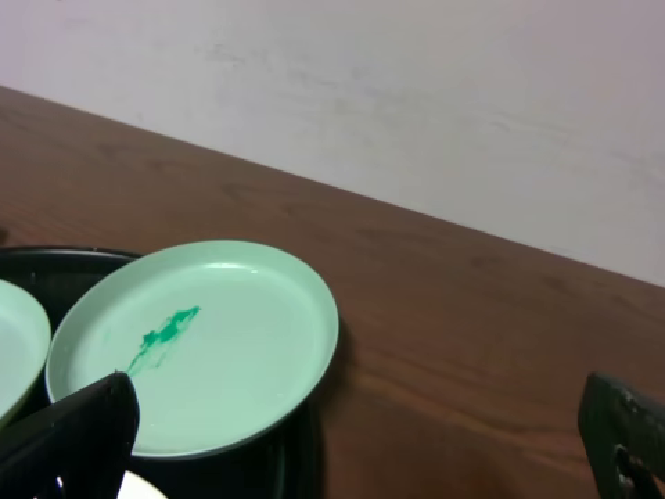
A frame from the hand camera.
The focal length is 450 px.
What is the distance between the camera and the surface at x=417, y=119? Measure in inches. 21.8 inches
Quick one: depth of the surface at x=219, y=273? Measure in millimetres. 363 millimetres
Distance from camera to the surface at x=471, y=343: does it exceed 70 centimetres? no
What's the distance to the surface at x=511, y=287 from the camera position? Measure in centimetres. 47.7 centimetres
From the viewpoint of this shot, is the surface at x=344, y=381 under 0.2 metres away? no
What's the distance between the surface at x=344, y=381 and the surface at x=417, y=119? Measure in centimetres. 35.5 centimetres
